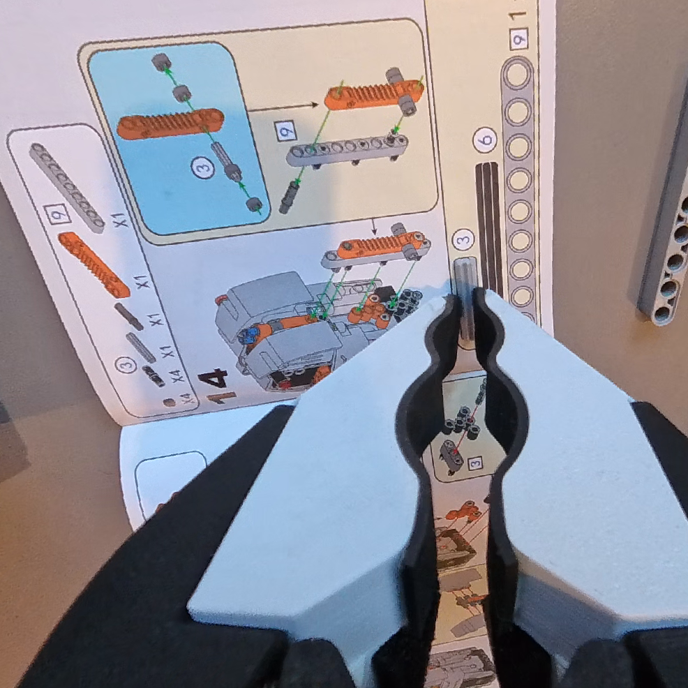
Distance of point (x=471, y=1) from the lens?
Somewhere near 4.7 inches.

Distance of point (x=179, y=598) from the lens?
Somewhere near 2.8 inches.

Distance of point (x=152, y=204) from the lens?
Somewhere near 5.5 inches.

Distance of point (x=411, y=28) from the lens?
Somewhere near 4.8 inches.

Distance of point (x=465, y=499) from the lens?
Somewhere near 6.7 inches.

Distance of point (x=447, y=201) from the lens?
Somewhere near 5.4 inches.

